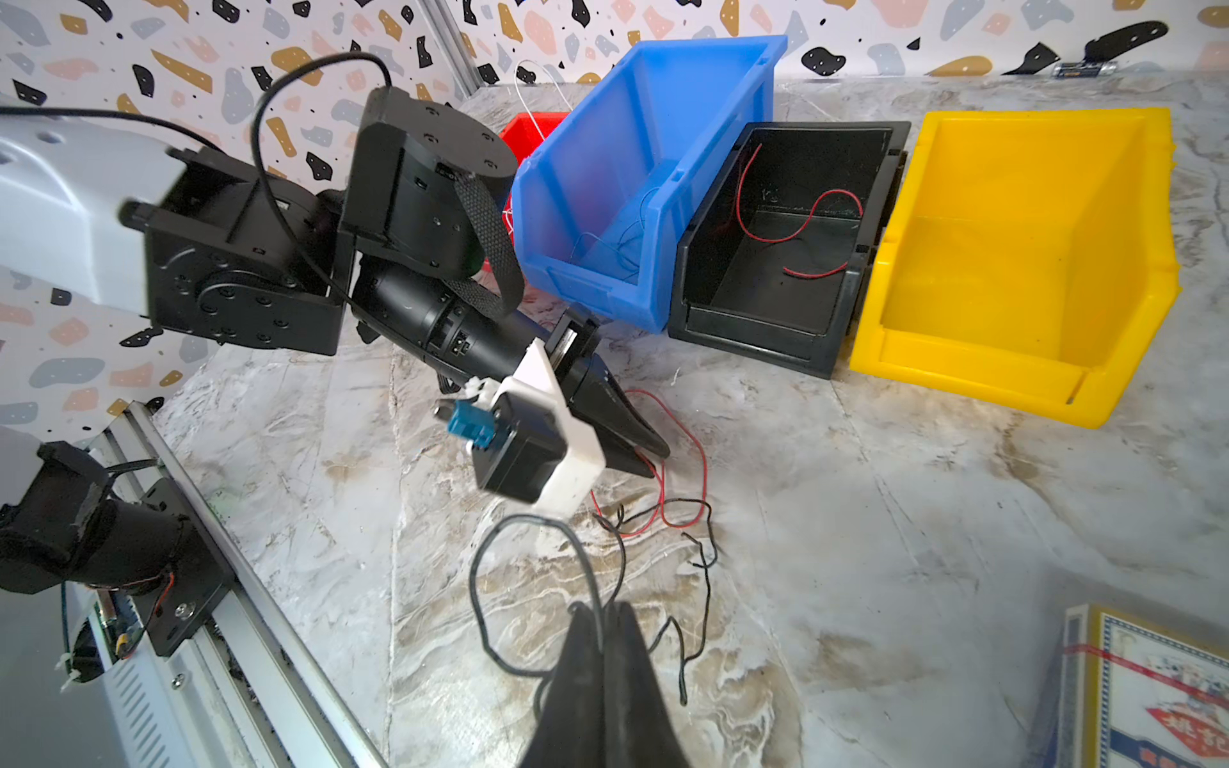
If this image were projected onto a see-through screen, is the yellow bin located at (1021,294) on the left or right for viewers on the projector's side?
right
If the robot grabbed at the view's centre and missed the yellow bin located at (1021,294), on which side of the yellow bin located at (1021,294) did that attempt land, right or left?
left
